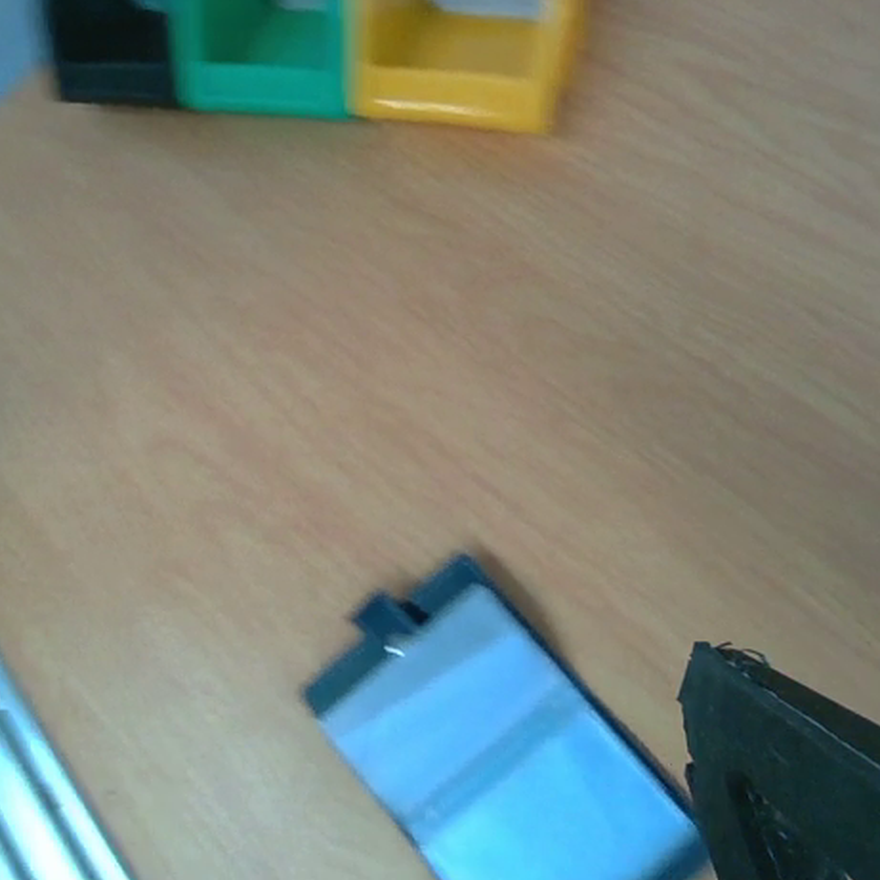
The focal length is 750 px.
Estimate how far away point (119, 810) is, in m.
0.371
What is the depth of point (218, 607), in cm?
39.7
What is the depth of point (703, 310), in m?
0.381
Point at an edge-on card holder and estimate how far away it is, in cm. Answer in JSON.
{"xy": [478, 741], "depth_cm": 32.1}
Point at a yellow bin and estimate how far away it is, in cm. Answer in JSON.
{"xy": [481, 88], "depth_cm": 42.2}
